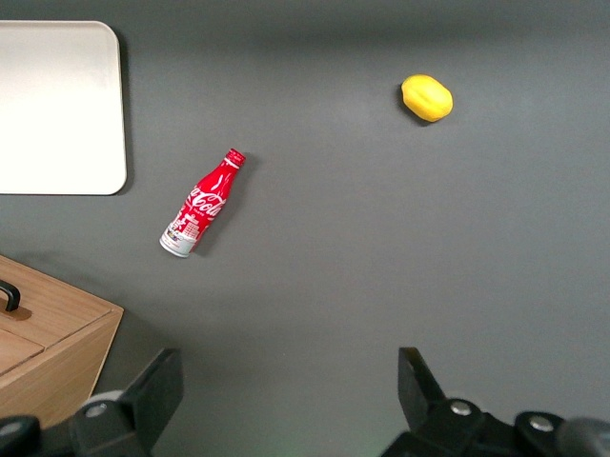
What is the Euclidean distance between the surface at (263, 51) and the surface at (303, 154) (centimeters)? Number only.
=> 17.1
How far do you reckon the surface at (555, 405) is from the surface at (62, 51) (centimeters)? Number only.
=> 102.0
Depth to the surface at (212, 61), please. Give it in centimeters. Number only.
=> 57.5
Let me know the depth of the surface at (306, 382). Give it in centimeters. Number only.
=> 64.6
Estimate how far from the lens the surface at (303, 154) is. Give it in centimeters. Number only.
=> 59.2
